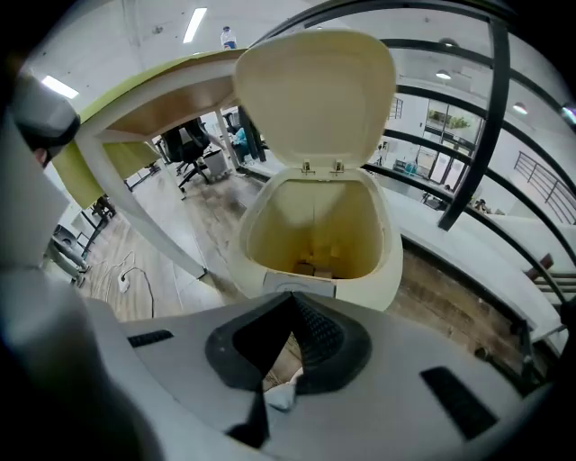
**From the camera, how far is pixel column 334, row 116?**
18.0 centimetres.

**Pixel column 296, row 128 is how far from the camera?**
20.9 centimetres.

**What's the z-distance of pixel column 289, row 158 from the camera?**
26.7 centimetres.

**How long would a straight line from pixel column 202, row 257 to pixel column 202, row 169 be?**
137.4 centimetres.

**Camera distance of pixel column 224, row 259?**
63.4 centimetres.

